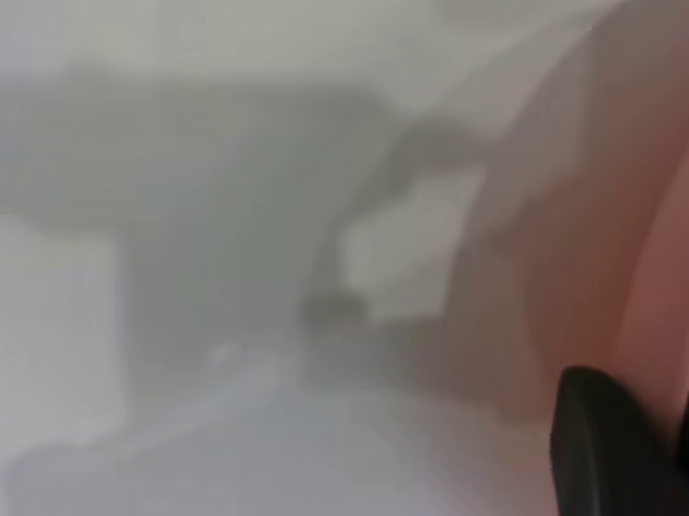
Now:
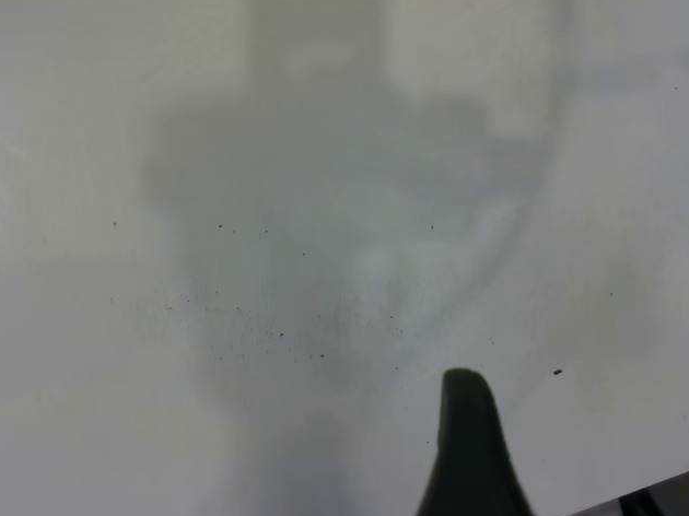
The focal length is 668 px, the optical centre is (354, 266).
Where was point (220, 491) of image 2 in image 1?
out of view
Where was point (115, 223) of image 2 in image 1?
out of view
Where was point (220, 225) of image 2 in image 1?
out of view
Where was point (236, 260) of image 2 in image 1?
out of view
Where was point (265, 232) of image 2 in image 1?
out of view
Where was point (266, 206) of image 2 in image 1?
out of view
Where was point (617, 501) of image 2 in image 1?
out of view
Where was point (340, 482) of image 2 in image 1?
out of view
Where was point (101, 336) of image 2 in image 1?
out of view
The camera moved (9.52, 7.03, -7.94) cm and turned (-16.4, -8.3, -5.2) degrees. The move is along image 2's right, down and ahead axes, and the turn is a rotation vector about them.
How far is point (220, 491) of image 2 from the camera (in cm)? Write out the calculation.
In image 1: out of view, so can't triangulate
Estimated depth ≈ 31.9 cm
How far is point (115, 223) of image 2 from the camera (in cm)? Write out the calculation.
In image 1: out of view, so can't triangulate
Estimated depth ≈ 26.3 cm
